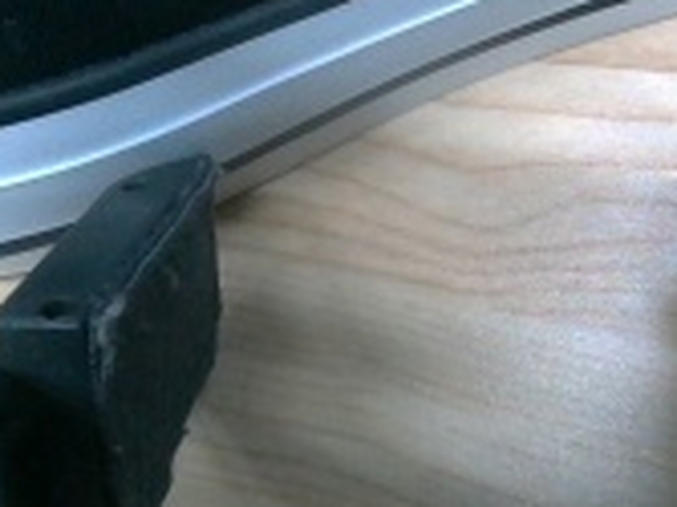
**Question:** what's the real distance pixel (249, 10) to pixel (192, 350)
**Answer:** 1.5 in

**Question:** Of pixel (249, 10) and pixel (334, 221), which lies nearer to the camera?
**Answer:** pixel (249, 10)

**Question:** How do pixel (192, 350) and pixel (593, 135) compare, which is closer to the camera?
**Answer:** pixel (192, 350)

